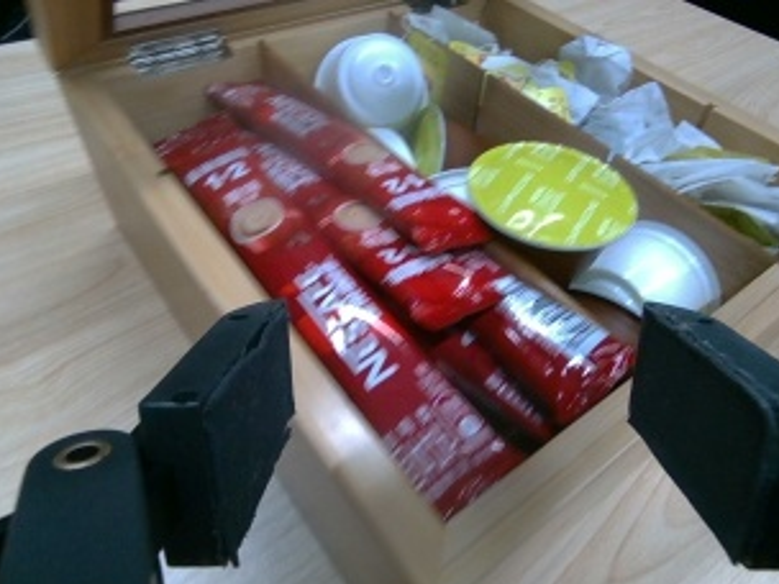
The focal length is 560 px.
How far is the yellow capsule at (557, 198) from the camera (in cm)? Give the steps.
Actual size ≈ 5.2 cm
Opposite edges: (467, 176), (636, 218)
Size in the image = √((636 - 467)² + (218 - 176)²) = 174 px
Depth = focal length × actual size / size in the image = 560 × 5.2 / 174 = 16.7 cm
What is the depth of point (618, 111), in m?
0.25
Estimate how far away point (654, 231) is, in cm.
20.0
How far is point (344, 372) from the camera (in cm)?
13.6
